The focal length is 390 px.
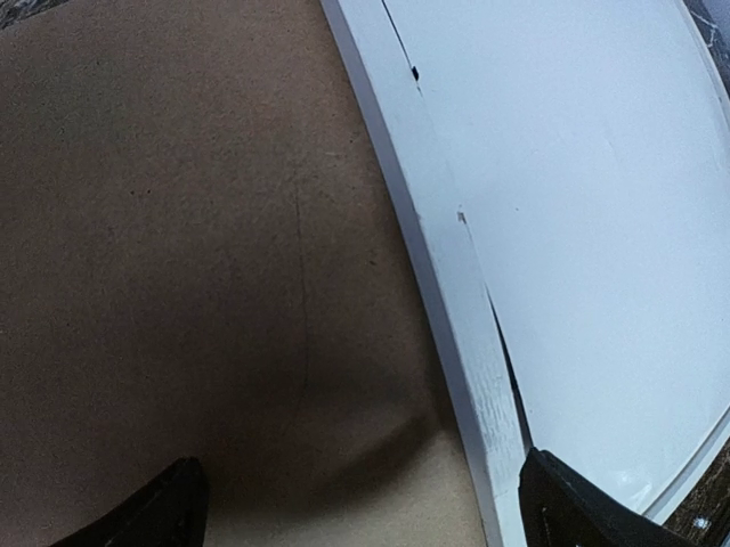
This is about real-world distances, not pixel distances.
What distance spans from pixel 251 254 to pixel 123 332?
43 millimetres

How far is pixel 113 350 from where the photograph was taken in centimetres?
9.3

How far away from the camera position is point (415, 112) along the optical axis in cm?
11.6

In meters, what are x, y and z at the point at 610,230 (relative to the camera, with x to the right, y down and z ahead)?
(0.105, -0.018, 0.137)

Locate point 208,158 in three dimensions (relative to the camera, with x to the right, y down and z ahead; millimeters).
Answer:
(-42, -33, 103)

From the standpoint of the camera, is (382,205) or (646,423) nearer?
(382,205)

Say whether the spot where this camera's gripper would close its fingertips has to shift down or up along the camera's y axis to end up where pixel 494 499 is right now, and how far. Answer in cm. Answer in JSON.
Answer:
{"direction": "down", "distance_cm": 2.4}

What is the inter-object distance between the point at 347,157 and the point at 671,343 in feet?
0.579

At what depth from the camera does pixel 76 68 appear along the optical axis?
9.2 centimetres

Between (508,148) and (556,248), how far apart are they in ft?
0.130

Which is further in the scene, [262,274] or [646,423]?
[646,423]

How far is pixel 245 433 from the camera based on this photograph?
0.332 ft

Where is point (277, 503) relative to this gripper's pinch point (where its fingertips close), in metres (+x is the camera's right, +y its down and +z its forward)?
(-0.026, 0.014, 0.010)

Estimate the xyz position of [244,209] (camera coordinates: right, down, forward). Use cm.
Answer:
(-3.1, -1.8, 10.5)

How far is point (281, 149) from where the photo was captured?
0.109 m

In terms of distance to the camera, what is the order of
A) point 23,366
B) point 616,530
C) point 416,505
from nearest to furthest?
1. point 616,530
2. point 23,366
3. point 416,505

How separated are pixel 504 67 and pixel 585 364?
0.117 meters

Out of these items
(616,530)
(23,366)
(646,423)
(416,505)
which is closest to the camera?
(616,530)

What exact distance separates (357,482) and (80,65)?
160mm

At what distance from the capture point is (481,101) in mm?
122

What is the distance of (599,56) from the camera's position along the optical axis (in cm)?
14.2

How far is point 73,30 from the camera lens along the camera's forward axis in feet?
0.298

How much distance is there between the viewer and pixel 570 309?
129mm

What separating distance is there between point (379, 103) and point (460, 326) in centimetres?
7.2

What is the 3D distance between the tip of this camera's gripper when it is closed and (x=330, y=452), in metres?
0.018

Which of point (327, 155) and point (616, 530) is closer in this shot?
point (616, 530)

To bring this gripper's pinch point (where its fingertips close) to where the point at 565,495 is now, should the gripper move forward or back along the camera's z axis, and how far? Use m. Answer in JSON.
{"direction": "back", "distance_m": 0.025}
